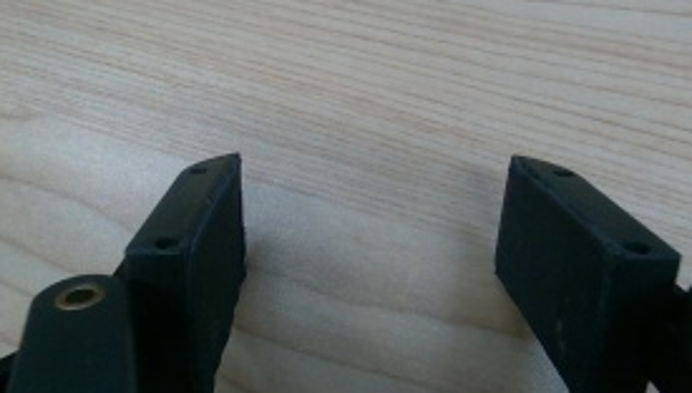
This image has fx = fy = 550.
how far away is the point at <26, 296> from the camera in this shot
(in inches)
4.1 inches.

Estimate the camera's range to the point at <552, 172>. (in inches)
3.4 inches.

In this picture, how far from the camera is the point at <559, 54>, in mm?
137 millimetres.

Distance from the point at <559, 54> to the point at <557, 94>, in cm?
1.3 centimetres.

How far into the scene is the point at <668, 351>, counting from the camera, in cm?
6.8 centimetres.

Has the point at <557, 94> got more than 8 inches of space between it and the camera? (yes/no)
No.

